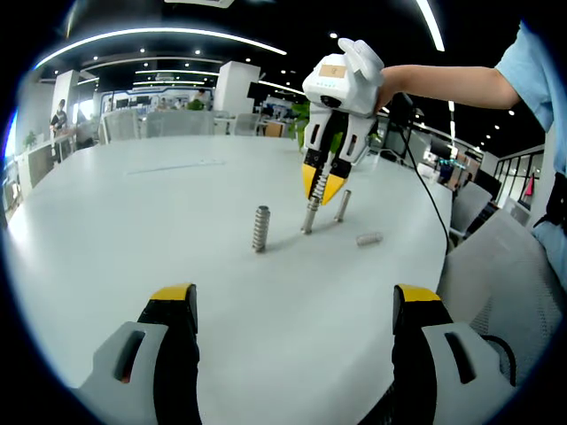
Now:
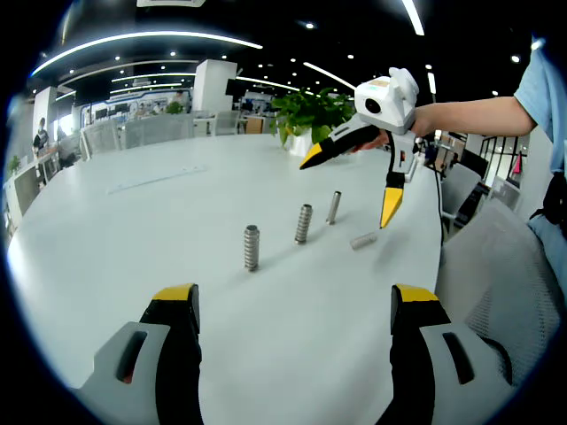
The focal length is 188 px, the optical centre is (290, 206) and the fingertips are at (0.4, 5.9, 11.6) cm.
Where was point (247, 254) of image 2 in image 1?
[256, 234]
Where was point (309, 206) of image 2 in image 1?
[317, 198]
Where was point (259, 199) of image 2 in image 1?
[271, 193]
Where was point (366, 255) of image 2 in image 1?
[371, 253]
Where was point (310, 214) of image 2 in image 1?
[317, 205]
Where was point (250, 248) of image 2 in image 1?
[259, 228]
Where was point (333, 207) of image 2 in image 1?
[342, 205]
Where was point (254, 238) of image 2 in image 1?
[265, 218]
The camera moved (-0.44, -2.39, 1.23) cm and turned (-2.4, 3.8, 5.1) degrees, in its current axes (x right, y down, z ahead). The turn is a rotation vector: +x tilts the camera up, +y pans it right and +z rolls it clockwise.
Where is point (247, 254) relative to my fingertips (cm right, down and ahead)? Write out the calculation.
Match in image 1: (256, 234)
Lens distortion: small
Without the rotation = (256, 234) rotated by (2.4, -3.8, -5.1) degrees = (246, 230)
Parallax in y = 230 - 254 = -24 px
Pixels from centre = 230 - 206 = 24 px
Depth = (focal length * move down - pixels from centre * move ahead) / parallax = (188 * (-2.39) - 24 * 1.23) / (-24) = (-449.32 - 29.52) / (-24) = -478.84 / (-24) = 20.0 cm
Right of the camera ≈ -4.8 cm
Down from the camera ≈ 5.3 cm
Offset = (right, down, depth) - fingertips = (-4.8, 5.3, 20.0) - (0.4, 5.9, 11.6) = (-5.2, -0.6, 8.4) cm
Between the fingers? no
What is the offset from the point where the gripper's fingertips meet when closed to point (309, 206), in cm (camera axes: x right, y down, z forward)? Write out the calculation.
Match in image 1: (317, 198)
Lens distortion: small
Without the rotation = (317, 198) rotated by (2.4, -3.8, -5.1) degrees = (303, 188)
Parallax in y = 188 - 206 = -18 px
Pixels from centre = 188 - 206 = -18 px
Depth = (focal length * move down - pixels from centre * move ahead) / parallax = (188 * (-2.39) - (-18) * 1.23) / (-18) = (-449.32 - (-22.14)) / (-18) = -427.18 / (-18) = 23.7 cm
Right of the camera = (x - centre x) * depth / focal length = (309 - 290) * 23.7 / 188 = 2.4 cm
Down from the camera = (y - centre y) * depth / focal length = (206 - 206) * 23.7 / 188 = 0.0 cm
Offset = (right, down, depth) - fingertips = (2.4, 0.0, 23.7) - (0.4, 5.9, 11.6) = (2.0, -5.9, 12.1) cm
Between the fingers? no
